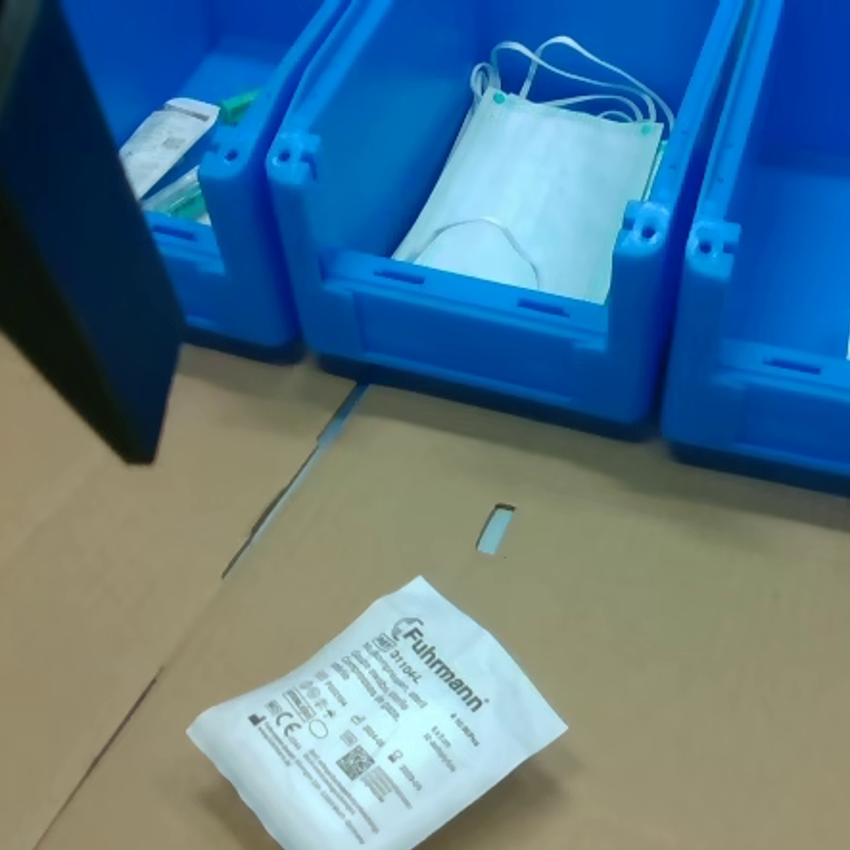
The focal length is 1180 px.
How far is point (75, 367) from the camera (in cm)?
10.2
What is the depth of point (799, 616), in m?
0.426
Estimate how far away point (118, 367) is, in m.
0.106
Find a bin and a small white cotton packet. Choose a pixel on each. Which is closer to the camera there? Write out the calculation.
Bin: at (849, 415), depth ≈ 43.4 cm
Small white cotton packet: at (377, 739), depth ≈ 34.3 cm
Depths: 34.3 < 43.4
Closer: small white cotton packet
